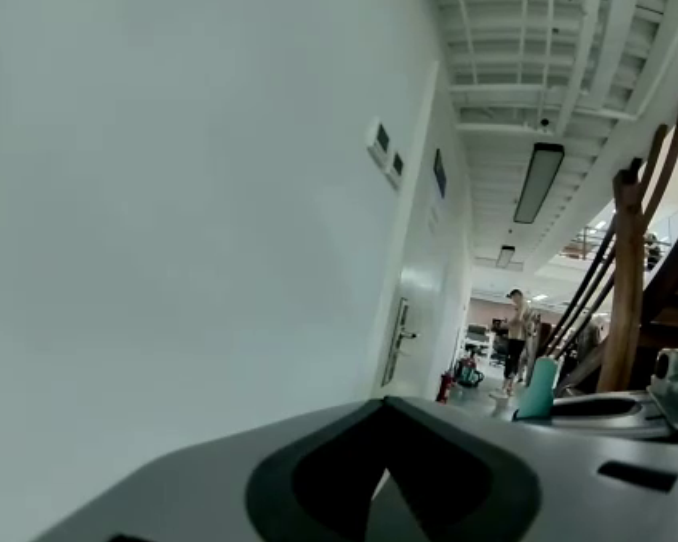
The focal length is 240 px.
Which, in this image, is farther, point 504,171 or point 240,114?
point 504,171

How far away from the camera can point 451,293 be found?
2.04m

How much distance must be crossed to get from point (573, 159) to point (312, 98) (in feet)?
7.44

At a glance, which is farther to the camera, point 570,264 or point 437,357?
point 570,264

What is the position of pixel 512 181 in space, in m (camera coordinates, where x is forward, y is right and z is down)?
(2.002, 1.741, -0.952)

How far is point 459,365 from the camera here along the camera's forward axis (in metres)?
3.71

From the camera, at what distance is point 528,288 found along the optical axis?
420.4cm

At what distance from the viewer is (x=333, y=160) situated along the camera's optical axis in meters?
0.42

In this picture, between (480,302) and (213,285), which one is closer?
(213,285)

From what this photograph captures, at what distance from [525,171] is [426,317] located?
5.986 ft

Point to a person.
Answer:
(515,331)

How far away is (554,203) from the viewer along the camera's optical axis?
2.03m

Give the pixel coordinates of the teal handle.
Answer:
[541,384]

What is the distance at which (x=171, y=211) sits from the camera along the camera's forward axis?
0.745ft

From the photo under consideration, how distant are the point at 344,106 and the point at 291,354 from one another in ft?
1.53

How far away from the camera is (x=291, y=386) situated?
41.5 centimetres

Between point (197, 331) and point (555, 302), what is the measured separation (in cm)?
628.1

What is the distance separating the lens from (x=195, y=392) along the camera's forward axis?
10.48 inches

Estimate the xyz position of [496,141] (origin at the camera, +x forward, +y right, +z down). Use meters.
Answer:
(1.582, 1.248, -1.092)
